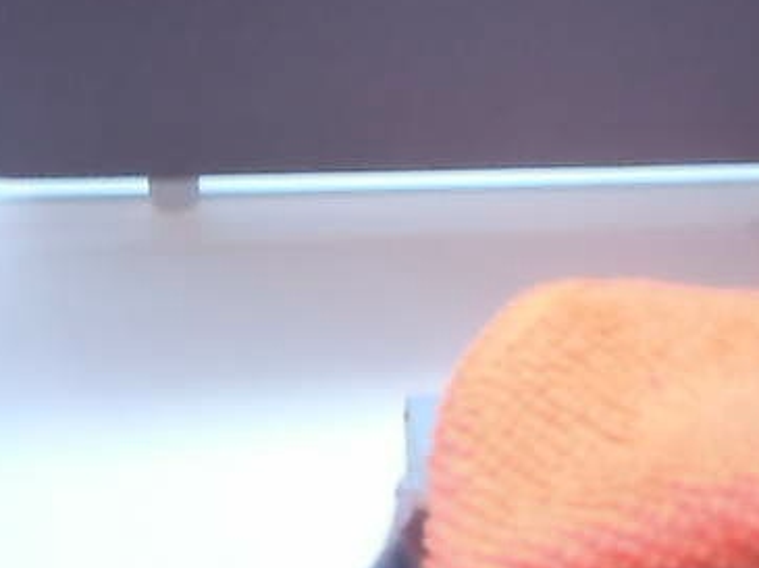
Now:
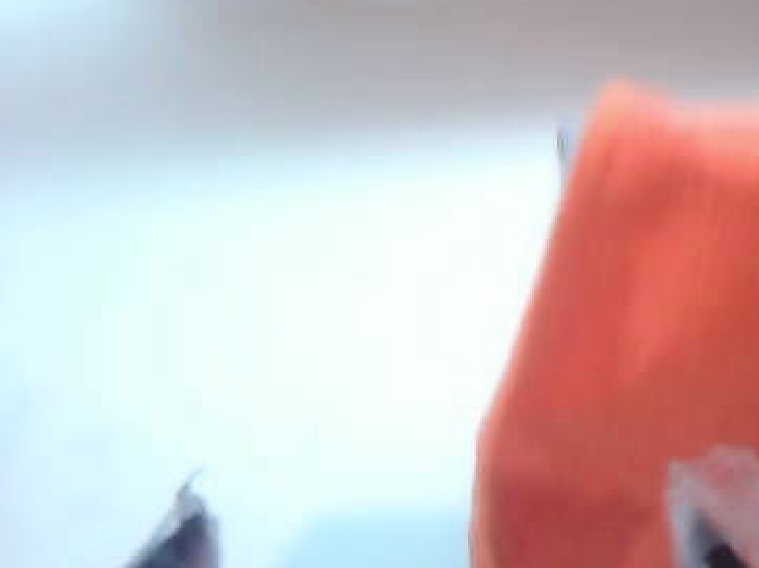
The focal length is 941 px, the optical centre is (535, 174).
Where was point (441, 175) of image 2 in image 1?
[274, 446]
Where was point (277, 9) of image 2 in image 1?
[122, 250]
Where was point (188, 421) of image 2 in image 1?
out of view
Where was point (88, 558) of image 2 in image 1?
out of view
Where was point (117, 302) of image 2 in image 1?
out of view
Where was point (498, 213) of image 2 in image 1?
[330, 492]
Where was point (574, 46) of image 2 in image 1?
[429, 308]
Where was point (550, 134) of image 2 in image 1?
[394, 403]
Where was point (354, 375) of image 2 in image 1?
out of view
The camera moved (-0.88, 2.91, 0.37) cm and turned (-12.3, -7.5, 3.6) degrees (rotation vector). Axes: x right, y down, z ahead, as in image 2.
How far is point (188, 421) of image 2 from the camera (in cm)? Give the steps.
In image 1: out of view, so can't triangulate
Depth by eye ≈ 34.0 cm
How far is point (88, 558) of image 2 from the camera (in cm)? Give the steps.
In image 1: out of view, so can't triangulate
Depth by eye ≈ 31.1 cm
